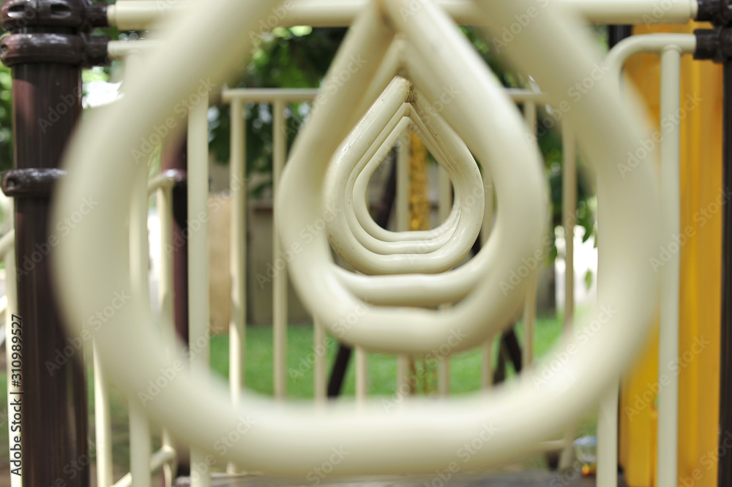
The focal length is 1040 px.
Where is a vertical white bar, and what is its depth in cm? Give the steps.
Position in the image: (238, 259)
Edges: (235, 472), (238, 98)
Size in the image = √((238 − 235)² + (472 − 98)²) = 374 px
Real size ≈ 82.2 cm
Depth = focal length × real size ÷ size in the image = 1040 × 82.2 ÷ 374 = 228.6 cm
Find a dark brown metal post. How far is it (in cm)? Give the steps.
Position in the image: (179, 252)
Edges: (176, 141), (182, 474)
Size in the image = √((182 − 176)² + (474 − 141)²) = 333 px
Real size ≈ 69.4 cm
Depth = focal length × real size ÷ size in the image = 1040 × 69.4 ÷ 333 = 216.7 cm
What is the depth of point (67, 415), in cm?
159.0
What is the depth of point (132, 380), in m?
1.011
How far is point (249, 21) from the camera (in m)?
1.010
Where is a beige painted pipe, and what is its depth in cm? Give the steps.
Position in the image: (277, 257)
Edges: (279, 99), (279, 398)
Size in the image = 398 − 99 = 299 px
Real size ≈ 66.7 cm
Depth = focal length × real size ÷ size in the image = 1040 × 66.7 ÷ 299 = 232.0 cm
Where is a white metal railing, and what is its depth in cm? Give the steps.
Position in the image: (400, 223)
Edges: (233, 214), (573, 296)
Size in the image = √((573 − 233)² + (296 − 214)²) = 350 px
Real size ≈ 77.6 cm
Depth = focal length × real size ÷ size in the image = 1040 × 77.6 ÷ 350 = 230.6 cm
